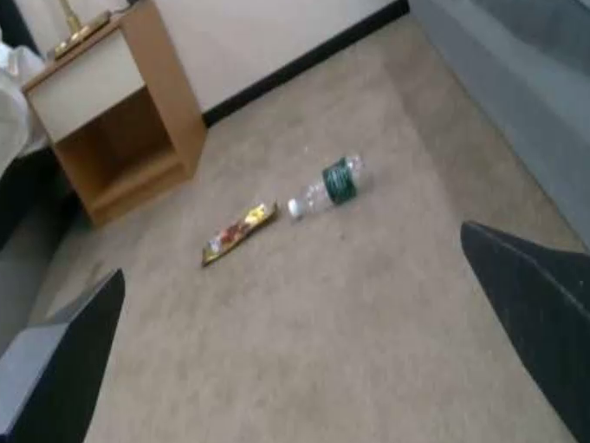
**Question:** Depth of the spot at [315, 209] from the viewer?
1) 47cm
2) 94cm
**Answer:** 2

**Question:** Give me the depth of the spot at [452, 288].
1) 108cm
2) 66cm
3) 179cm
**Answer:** 2

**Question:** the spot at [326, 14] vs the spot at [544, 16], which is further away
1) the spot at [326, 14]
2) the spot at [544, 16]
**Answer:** 1

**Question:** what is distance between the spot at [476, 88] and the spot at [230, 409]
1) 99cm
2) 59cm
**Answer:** 2

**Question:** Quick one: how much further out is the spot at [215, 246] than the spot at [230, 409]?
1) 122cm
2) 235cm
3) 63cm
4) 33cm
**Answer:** 4

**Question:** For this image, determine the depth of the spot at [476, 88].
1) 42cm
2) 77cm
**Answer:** 2

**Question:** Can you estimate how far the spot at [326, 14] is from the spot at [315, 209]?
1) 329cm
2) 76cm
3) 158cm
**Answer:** 2

